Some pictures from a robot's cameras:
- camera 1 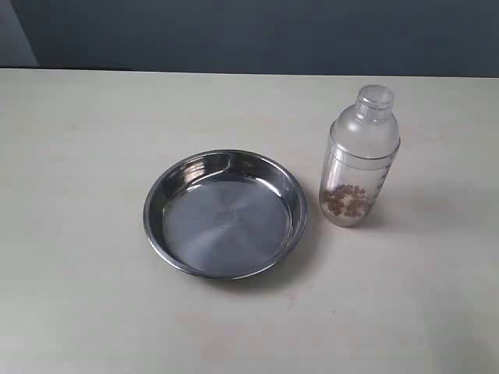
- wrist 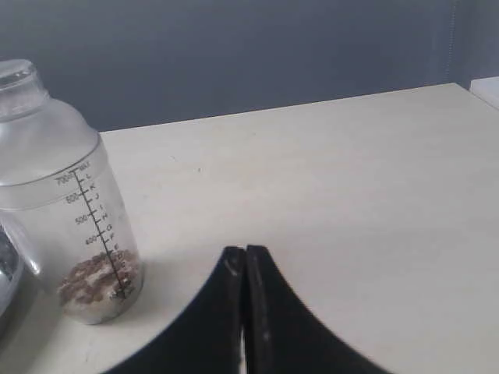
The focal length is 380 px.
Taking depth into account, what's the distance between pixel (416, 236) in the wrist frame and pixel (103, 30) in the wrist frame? around 71.6 centimetres
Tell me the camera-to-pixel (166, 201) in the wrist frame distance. around 44.5 centimetres
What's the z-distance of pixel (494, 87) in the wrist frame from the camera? around 56.9 centimetres
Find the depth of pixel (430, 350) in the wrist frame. around 26.1 centimetres
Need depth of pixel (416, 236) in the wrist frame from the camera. around 34.7 centimetres
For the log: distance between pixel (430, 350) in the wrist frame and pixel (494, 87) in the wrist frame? around 46.0 centimetres
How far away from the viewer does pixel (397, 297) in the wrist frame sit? around 29.8 centimetres
